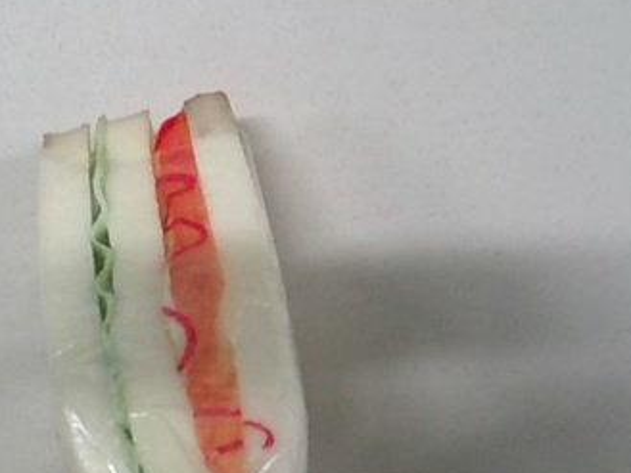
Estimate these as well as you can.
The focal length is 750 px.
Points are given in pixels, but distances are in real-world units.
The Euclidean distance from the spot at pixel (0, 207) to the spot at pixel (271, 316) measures 0.10 m.
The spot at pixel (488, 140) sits 0.21 m from the camera.
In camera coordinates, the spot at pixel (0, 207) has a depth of 0.20 m.
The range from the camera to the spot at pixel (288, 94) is 0.21 m.
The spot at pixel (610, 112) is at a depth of 0.22 m.
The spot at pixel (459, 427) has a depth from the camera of 0.22 m.
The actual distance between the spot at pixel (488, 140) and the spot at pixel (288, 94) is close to 0.06 m.
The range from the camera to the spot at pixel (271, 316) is 0.14 m.
